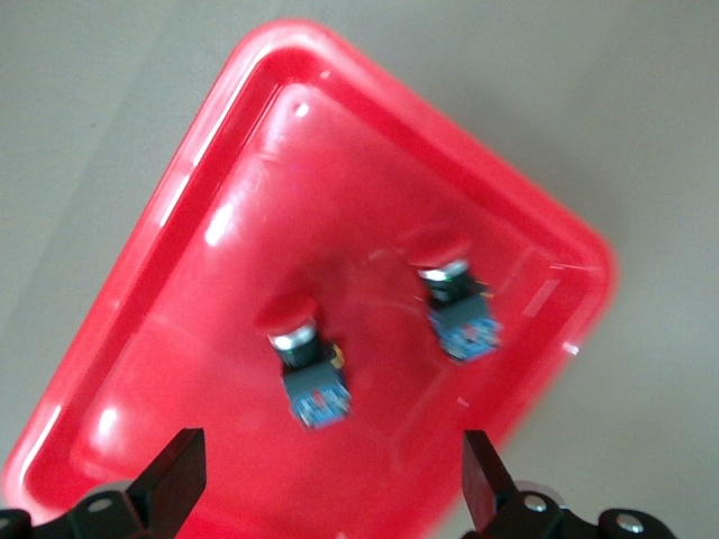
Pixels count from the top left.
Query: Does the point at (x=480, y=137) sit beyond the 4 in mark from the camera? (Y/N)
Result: Y.
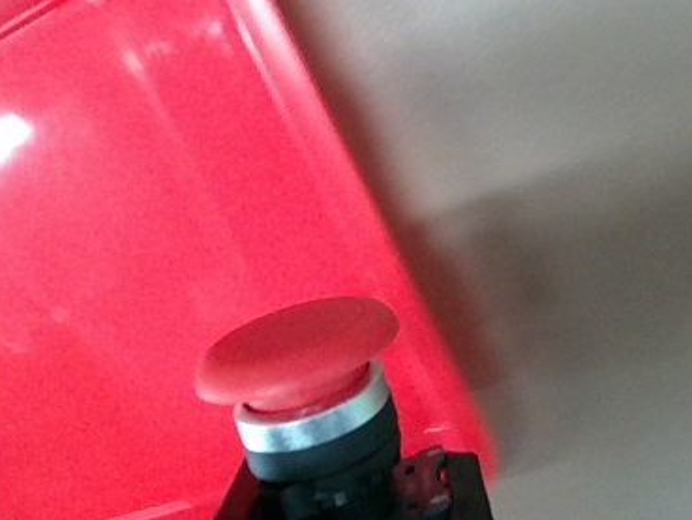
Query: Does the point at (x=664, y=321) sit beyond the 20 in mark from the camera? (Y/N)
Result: N.
